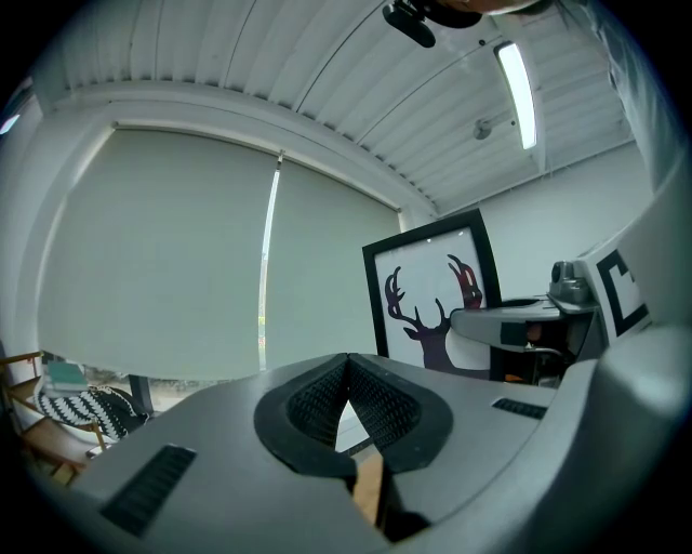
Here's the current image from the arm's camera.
The spot at (311, 231) lies at roughly one hundred forty-three centimetres from the camera.
The spot at (483, 281) lies at roughly fifteen centimetres from the camera.
The spot at (357, 290) lies at roughly one hundred fifty-nine centimetres from the camera.
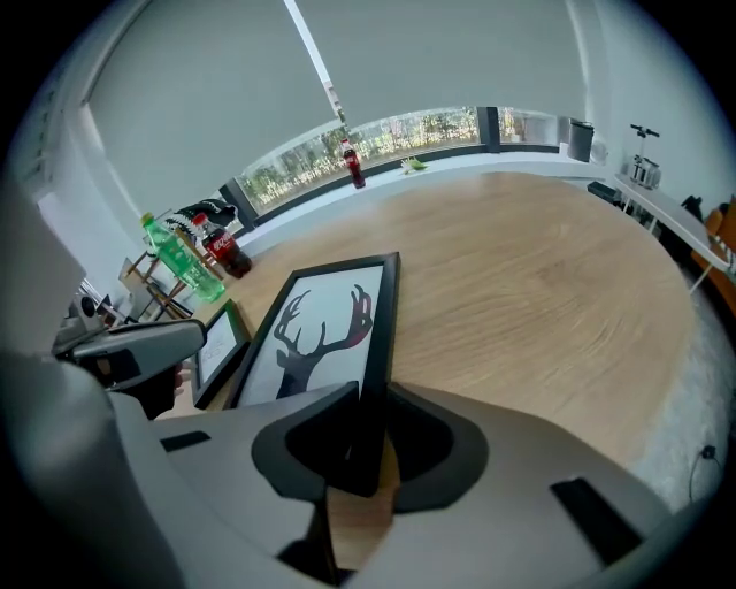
The spot at (435, 312) lies at roughly fourteen centimetres from the camera.
The spot at (426, 148) lies at roughly eighty-seven centimetres from the camera.
The spot at (442, 383) lies at roughly eleven centimetres from the camera.
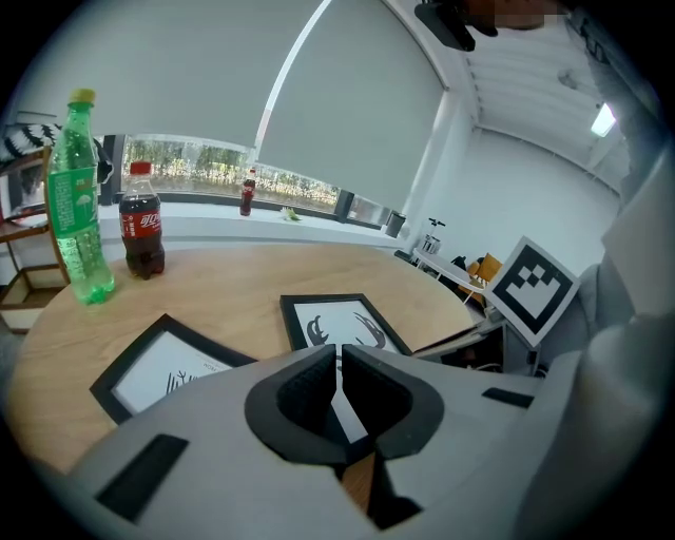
The spot at (423, 312) lies at roughly thirty-three centimetres from the camera.
The spot at (384, 289) lies at roughly thirty-eight centimetres from the camera.
The spot at (399, 160) lies at roughly one hundred forty-five centimetres from the camera.
